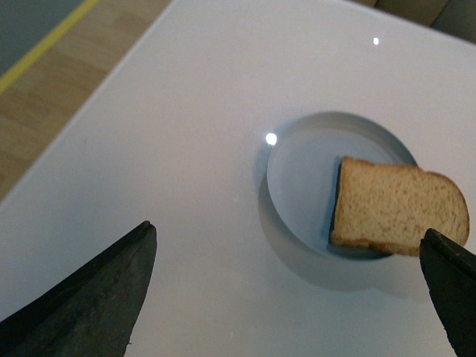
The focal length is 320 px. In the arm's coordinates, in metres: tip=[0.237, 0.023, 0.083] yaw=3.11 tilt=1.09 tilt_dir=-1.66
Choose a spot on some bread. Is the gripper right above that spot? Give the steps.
Bread: pixel (395, 206)
Where the gripper would land: (228, 326)
Gap right in the picture ≈ 0.176 m
Gap up in the picture ≈ 0.122 m
Picture right, in the arm's axes = (cos(yaw), sin(yaw)) = (cos(3.11), sin(3.11)) = (-1.000, 0.032)
Picture up, in the arm's axes = (-sin(yaw), cos(yaw)) = (-0.032, -1.000)
Move = gap right × picture right + gap up × picture up = 0.176 × (-1.000, 0.032) + 0.122 × (-0.032, -1.000) = (-0.180, -0.116) m
New position = tip + move = (0.237, 0.023) + (-0.180, -0.116) = (0.057, -0.093) m
Distance to move = √((-0.180)² + (-0.116)²) = 0.214 m
Lined up (within 0.02 m)? 0.214 ≥ 0.02, so no
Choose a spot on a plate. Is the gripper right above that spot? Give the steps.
Plate: pixel (302, 176)
Where the gripper would land: (228, 326)
Gap right in the picture ≈ 0.082 m
Gap up in the picture ≈ 0.173 m
Picture right, in the arm's axes = (cos(yaw), sin(yaw)) = (cos(3.11), sin(3.11)) = (-1.000, 0.032)
Picture up, in the arm's axes = (-sin(yaw), cos(yaw)) = (-0.032, -1.000)
Move = gap right × picture right + gap up × picture up = 0.082 × (-1.000, 0.032) + 0.173 × (-0.032, -1.000) = (-0.088, -0.170) m
New position = tip + move = (0.237, 0.023) + (-0.088, -0.170) = (0.149, -0.147) m
Distance to move = √((-0.088)² + (-0.170)²) = 0.191 m
Lined up (within 0.02 m)? 0.191 ≥ 0.02, so no
